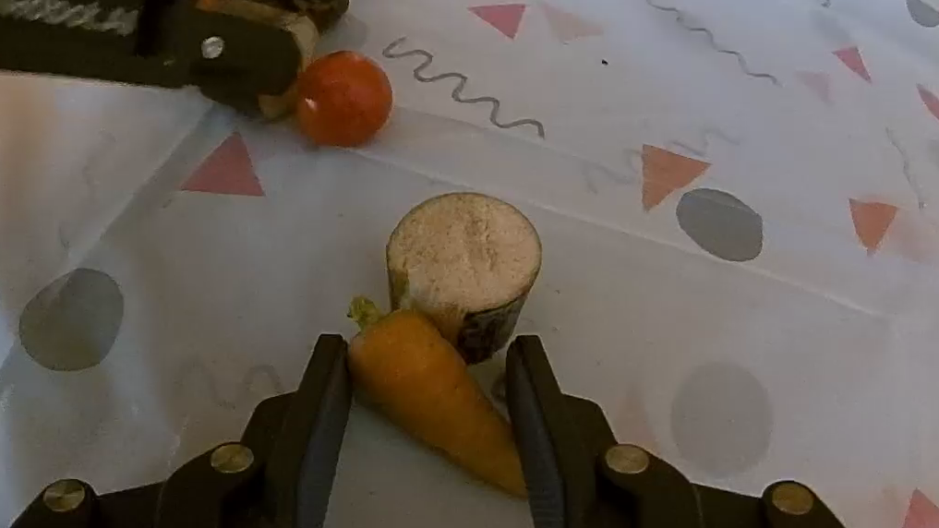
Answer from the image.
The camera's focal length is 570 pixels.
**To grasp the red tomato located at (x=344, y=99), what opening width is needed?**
Approximately 27 mm.

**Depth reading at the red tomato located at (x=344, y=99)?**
156 mm, roughly.

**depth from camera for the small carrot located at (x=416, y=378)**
The camera is 107 mm from the small carrot located at (x=416, y=378).

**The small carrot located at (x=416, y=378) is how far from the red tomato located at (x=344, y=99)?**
That's roughly 82 mm.

